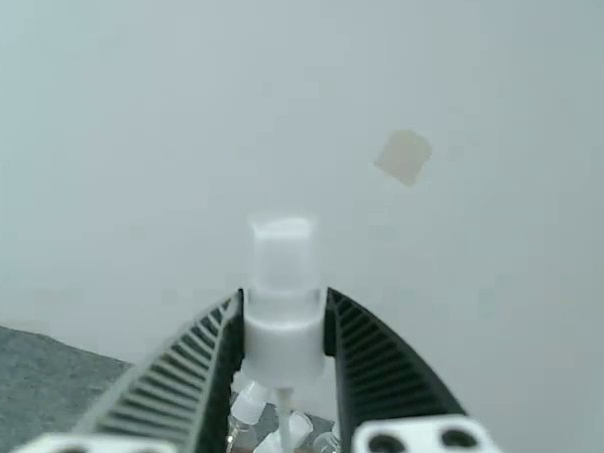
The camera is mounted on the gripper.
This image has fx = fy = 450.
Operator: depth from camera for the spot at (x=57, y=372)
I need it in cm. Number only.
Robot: 49.7
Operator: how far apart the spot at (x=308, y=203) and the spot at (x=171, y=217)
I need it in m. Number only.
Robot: 0.172
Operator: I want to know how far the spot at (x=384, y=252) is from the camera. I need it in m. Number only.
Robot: 0.625
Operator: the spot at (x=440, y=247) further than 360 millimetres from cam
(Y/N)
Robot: Y.
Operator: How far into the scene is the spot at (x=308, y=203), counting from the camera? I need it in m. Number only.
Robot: 0.582
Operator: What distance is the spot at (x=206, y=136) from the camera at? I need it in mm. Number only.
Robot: 531
